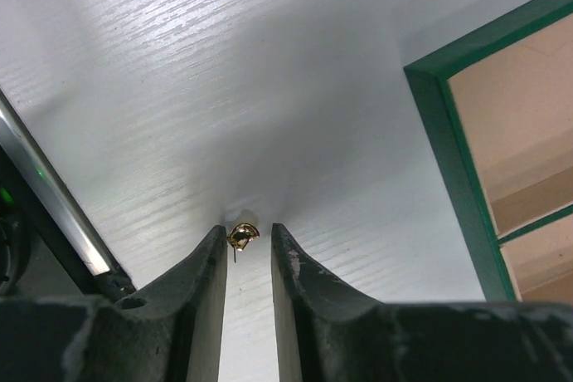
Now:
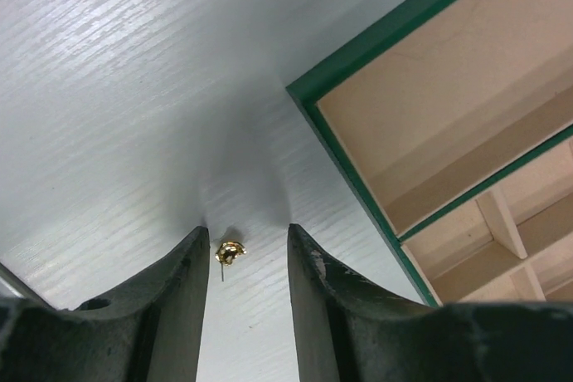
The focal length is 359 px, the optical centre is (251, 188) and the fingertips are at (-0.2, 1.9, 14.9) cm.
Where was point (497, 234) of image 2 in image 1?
out of view
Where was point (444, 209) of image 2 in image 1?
[550, 217]
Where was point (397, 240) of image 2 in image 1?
[497, 241]
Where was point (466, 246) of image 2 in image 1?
[555, 266]
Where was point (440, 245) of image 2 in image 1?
[527, 260]
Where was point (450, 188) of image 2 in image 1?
[559, 196]
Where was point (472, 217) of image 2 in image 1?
[568, 235]
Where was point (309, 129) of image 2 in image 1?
[413, 117]
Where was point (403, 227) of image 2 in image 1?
[508, 227]
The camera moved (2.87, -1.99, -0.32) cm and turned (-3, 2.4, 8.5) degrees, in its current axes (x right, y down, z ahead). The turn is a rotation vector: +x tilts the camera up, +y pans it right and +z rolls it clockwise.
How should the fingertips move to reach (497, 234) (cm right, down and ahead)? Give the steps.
In image 1: out of view, so can't triangulate
Depth ~ 15.4 cm
Right of the camera = (x - centre x) * depth / focal length = (497 - 251) * 15.4 / 359 = 10.6 cm
Down from the camera = (y - centre y) * depth / focal length = (234 - 188) * 15.4 / 359 = 2.0 cm
From the fingertips = (right, down, depth) - fingertips = (10.6, 2.0, 15.4) - (-0.2, 1.9, 14.9) = (10.8, 0.1, 0.5) cm
Between the fingers? no
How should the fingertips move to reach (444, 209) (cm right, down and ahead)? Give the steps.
In image 1: (550, 217)
Lens distortion: small
Corrected for the turn = (550, 217) rotated by (3, -2.4, -8.5) degrees = (525, 156)
Shift in x = 525 - 444 = 81 px
Pixels from centre = 525 - 251 = 274 px
Depth = (focal length * move right - pixels from centre * move ahead) / shift = (359 * 2.87 - 274 * (-0.32)) / 81 = (1030.33 - (-87.68)) / 81 = 1118.01 / 81 = 13.8 cm
Right of the camera = (x - centre x) * depth / focal length = (444 - 251) * 13.8 / 359 = 7.4 cm
Down from the camera = (y - centre y) * depth / focal length = (209 - 188) * 13.8 / 359 = 0.8 cm
From the fingertips = (right, down, depth) - fingertips = (7.4, 0.8, 13.8) - (-0.2, 1.9, 14.9) = (7.6, -1.1, -1.1) cm
Between the fingers? no
